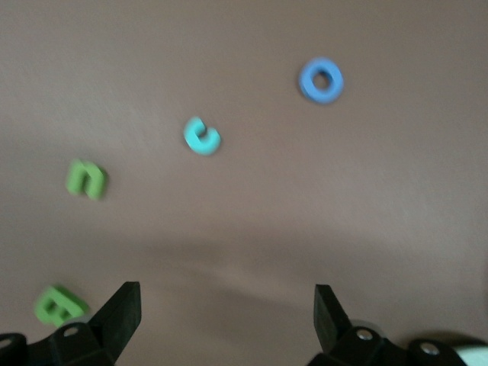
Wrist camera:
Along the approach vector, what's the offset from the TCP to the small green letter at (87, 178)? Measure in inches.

Looks like 2.5 inches.

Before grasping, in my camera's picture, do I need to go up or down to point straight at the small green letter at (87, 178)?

Direction: up.

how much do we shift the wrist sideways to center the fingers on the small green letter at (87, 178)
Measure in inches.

Roughly 4.3 inches to the left.

